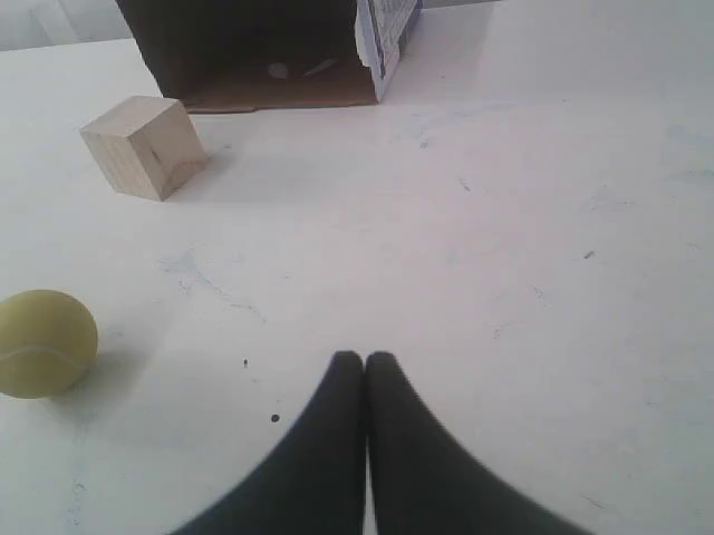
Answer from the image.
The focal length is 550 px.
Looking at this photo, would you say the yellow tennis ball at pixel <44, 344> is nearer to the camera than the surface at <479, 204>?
Yes
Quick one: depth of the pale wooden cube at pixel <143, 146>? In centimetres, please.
I'd say 43.6 centimetres.
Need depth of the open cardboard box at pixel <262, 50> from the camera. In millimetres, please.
672 millimetres, roughly.
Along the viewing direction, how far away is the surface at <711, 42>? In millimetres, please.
About 532 millimetres from the camera.
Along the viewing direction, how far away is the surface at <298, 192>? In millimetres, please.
433 millimetres or so.
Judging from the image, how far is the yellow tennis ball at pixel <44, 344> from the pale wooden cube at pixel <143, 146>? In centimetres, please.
Roughly 20.1 centimetres in a straight line.
